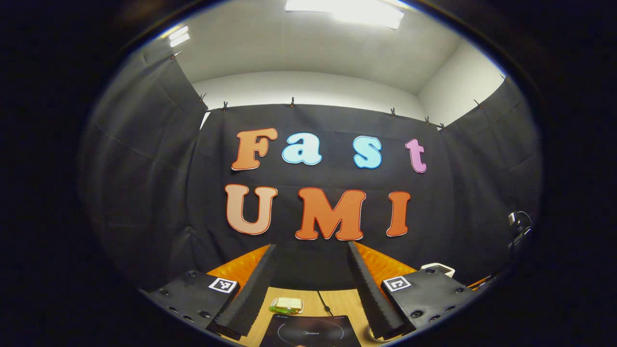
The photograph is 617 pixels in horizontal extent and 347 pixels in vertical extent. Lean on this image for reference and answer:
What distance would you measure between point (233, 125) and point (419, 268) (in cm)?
171.3

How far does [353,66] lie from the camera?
1.752 meters

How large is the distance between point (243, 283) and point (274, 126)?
3.214 ft

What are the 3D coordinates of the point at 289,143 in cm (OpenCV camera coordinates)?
(-10.8, -19.9, 87.9)

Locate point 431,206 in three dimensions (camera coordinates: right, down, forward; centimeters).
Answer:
(79.0, 24.0, 72.7)

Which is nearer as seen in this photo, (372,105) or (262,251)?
(262,251)

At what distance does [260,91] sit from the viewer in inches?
72.85

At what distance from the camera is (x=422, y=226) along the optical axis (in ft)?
2.298

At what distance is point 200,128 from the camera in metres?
0.875

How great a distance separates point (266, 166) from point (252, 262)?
76.5 cm

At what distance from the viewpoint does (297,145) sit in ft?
2.856

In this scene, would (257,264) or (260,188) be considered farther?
(260,188)

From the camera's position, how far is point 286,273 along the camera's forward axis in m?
0.672

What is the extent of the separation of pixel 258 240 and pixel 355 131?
0.923 meters

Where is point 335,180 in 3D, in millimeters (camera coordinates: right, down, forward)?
(145, 42, 794)

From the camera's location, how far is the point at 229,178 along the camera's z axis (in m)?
0.807

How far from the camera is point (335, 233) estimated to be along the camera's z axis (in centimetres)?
73.1

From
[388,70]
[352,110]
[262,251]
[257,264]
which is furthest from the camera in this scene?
[388,70]

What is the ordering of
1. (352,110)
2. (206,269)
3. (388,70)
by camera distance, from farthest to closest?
(388,70)
(352,110)
(206,269)

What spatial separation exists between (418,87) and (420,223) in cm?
269.0

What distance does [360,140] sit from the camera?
2.872 ft

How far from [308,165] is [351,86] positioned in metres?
1.936
